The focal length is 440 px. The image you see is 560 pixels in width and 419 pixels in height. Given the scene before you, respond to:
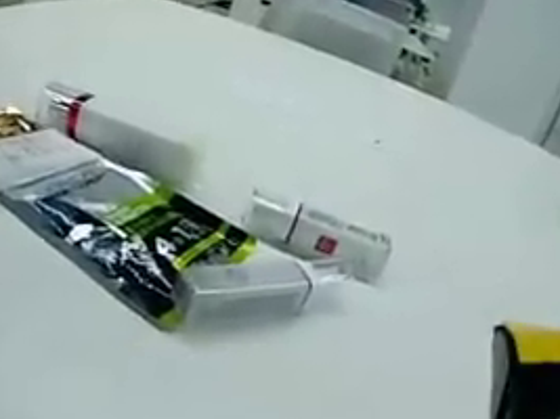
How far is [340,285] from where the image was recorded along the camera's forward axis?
1.095 feet

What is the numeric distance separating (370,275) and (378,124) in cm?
42.9

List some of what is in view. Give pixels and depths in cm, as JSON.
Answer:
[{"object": "black-and-green sachet", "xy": [131, 233], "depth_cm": 29.2}, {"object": "white tube", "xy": [319, 235], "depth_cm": 34.5}]

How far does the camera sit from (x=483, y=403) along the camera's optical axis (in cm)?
26.8

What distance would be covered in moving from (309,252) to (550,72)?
2709 mm

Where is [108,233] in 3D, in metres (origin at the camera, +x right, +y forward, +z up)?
(-0.116, 0.285, -0.019)

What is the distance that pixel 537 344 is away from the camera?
9.2cm

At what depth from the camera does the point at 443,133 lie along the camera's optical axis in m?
0.835

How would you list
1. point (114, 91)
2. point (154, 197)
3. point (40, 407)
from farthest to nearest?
1. point (114, 91)
2. point (154, 197)
3. point (40, 407)

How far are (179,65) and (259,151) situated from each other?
262mm

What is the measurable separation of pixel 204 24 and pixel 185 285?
2.876 ft

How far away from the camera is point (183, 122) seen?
47.9 cm

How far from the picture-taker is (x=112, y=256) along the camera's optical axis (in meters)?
0.270

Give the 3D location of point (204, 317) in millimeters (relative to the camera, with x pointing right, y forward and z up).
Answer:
(-45, 262, -67)

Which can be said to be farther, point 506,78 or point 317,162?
point 506,78

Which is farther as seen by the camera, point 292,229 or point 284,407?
point 292,229

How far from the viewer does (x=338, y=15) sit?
1.250 metres

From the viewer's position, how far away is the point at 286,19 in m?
1.263
